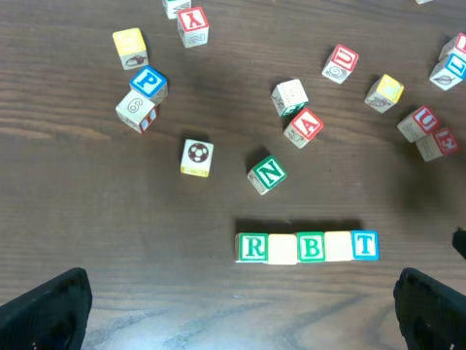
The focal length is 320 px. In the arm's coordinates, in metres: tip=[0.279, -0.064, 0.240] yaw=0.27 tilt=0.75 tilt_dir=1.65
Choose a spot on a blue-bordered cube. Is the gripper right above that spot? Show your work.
Blue-bordered cube: pixel (148, 82)
Where the gripper would land: (195, 270)
Error right in the image ≈ -0.062 m
Error up in the image ≈ 0.195 m
Image right, in the arm's axes = (cos(yaw), sin(yaw)) = (cos(0.27), sin(0.27)) = (0.964, 0.267)
Image up, in the arm's axes = (-sin(yaw), cos(yaw)) = (-0.267, 0.964)
Move = error right × image right + error up × image up = -0.062 × (0.964, 0.267) + 0.195 × (-0.267, 0.964) = (-0.112, 0.171) m
New position = tip + move = (0.279, -0.064) + (-0.112, 0.171) = (0.167, 0.107) m
Distance to move = √((-0.112)² + 0.171²) = 0.204 m
Lined up (within 0.02 m)? 0.204 ≥ 0.02, so no
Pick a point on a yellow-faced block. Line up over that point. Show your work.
Yellow-faced block: pixel (282, 242)
Where the gripper would land: (195, 270)
Error right in the image ≈ 0.084 m
Error up in the image ≈ 0.029 m
Image right, in the arm's axes = (cos(yaw), sin(yaw)) = (cos(0.27), sin(0.27)) = (0.964, 0.267)
Image up, in the arm's axes = (-sin(yaw), cos(yaw)) = (-0.267, 0.964)
Move = error right × image right + error up × image up = 0.084 × (0.964, 0.267) + 0.029 × (-0.267, 0.964) = (0.073, 0.050) m
New position = tip + move = (0.279, -0.064) + (0.073, 0.050) = (0.352, -0.014) m
Distance to move = √(0.073² + 0.050²) = 0.088 m
Already lined up (within 0.02 m)? 0.088 ≥ 0.02, so no
